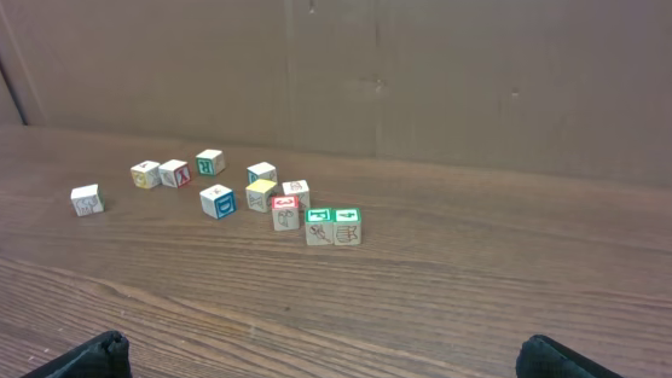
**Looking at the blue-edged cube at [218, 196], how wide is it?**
4.2 centimetres.

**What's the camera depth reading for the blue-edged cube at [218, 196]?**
48.5 centimetres.

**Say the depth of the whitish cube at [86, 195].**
50.1 centimetres.

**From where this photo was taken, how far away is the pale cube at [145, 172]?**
55.9 centimetres.

